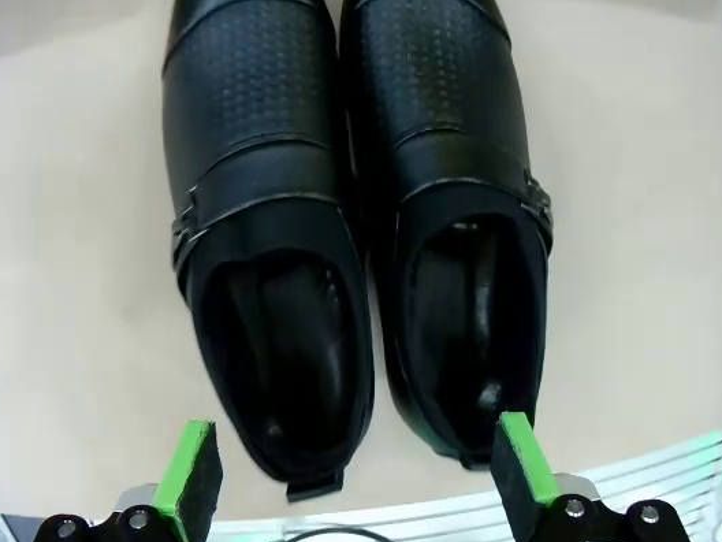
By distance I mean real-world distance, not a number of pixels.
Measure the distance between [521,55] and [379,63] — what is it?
0.347ft

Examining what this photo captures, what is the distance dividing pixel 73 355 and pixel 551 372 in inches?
11.69

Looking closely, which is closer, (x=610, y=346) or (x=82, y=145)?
(x=82, y=145)

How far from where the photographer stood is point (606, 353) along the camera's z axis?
0.30m

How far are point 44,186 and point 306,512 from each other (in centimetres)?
25.9

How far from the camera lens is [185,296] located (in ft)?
0.61

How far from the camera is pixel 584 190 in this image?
0.886 ft

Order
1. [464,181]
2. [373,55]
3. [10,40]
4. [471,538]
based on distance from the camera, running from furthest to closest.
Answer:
1. [471,538]
2. [10,40]
3. [373,55]
4. [464,181]

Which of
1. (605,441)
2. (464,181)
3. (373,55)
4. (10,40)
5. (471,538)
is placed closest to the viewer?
(464,181)

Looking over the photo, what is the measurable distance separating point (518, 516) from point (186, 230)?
14.2 centimetres

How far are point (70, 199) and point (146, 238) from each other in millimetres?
51

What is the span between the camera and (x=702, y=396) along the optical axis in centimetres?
31.9

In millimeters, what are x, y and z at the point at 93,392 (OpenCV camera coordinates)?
(-164, 73, 267)

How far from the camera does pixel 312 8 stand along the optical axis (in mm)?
194

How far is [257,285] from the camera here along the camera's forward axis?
0.561 feet

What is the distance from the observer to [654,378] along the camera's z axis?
0.31 metres

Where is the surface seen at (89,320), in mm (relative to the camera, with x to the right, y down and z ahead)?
(-157, 28, 257)

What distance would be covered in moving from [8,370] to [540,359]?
310mm

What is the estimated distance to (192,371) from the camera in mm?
270

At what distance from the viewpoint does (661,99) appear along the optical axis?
0.857 feet

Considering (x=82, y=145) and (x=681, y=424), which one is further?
(x=681, y=424)

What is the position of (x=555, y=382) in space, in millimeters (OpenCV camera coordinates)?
(126, 71, 298)

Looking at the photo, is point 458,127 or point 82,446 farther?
point 82,446
